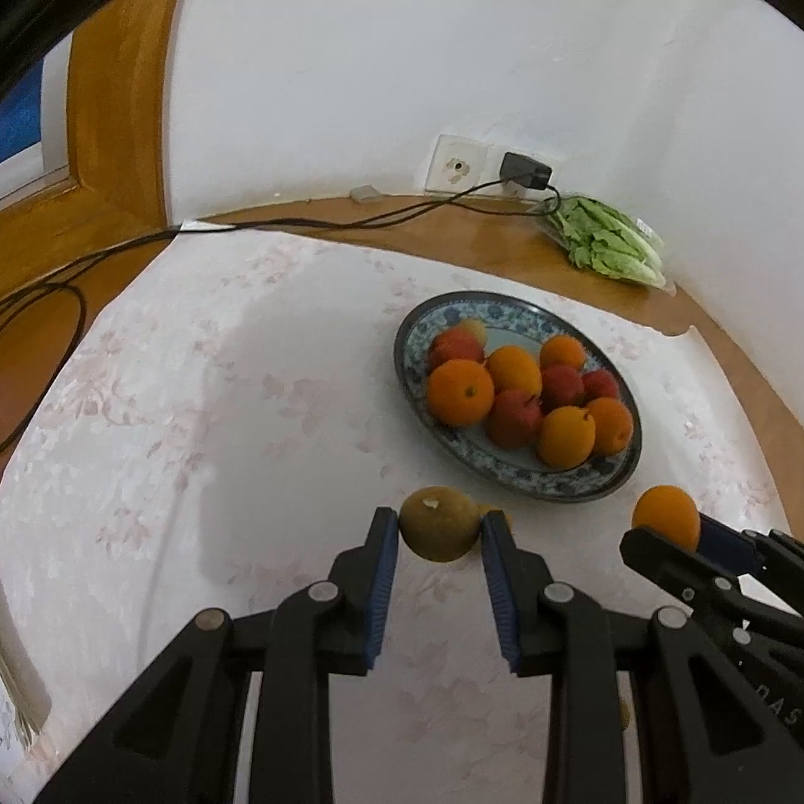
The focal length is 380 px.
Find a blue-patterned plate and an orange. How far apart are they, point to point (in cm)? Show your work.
Blue-patterned plate: at (518, 322), depth ≈ 28.7 cm
Orange: at (459, 386), depth ≈ 18.9 cm
Offset across the image ≈ 8.1 cm
Depth offset = 28.7 − 18.9 = 9.8 cm
Total distance = √(offset across the image² + depth offset²) = √(8.1² + 9.8²) = 12.7 cm
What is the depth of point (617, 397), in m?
0.23
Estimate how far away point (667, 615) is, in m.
0.06
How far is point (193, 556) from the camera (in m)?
0.13
